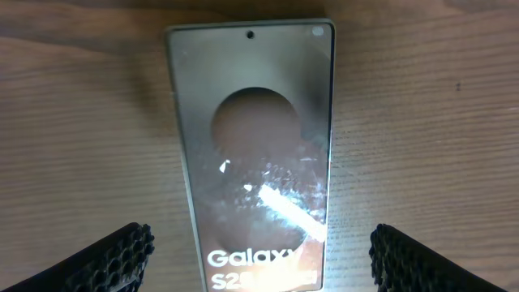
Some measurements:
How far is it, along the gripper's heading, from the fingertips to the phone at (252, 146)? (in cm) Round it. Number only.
5

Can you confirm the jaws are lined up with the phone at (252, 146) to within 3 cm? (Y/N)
Y

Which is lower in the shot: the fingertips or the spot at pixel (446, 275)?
the spot at pixel (446, 275)

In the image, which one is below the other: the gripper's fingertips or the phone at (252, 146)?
the gripper's fingertips

